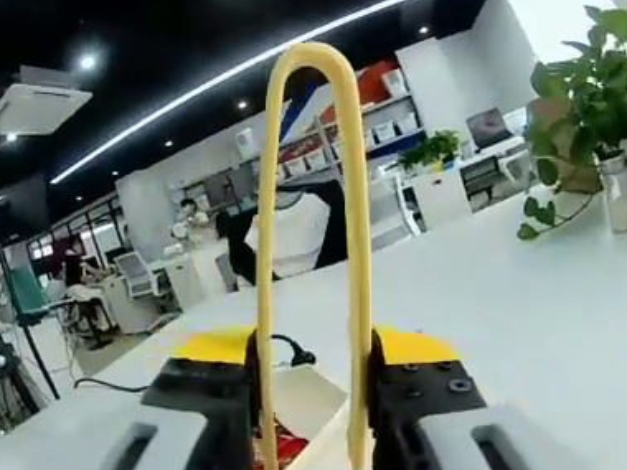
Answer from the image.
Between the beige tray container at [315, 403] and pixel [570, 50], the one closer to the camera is the beige tray container at [315, 403].
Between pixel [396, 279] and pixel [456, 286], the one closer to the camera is pixel [456, 286].
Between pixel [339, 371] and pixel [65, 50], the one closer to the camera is pixel [339, 371].
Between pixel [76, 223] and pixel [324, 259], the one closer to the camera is pixel [324, 259].
